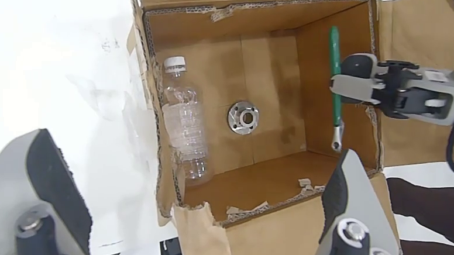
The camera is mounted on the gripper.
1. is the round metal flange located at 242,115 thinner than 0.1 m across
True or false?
true
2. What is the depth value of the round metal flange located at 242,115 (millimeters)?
approx. 468 mm
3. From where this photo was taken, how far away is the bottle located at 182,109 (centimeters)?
approx. 40 cm
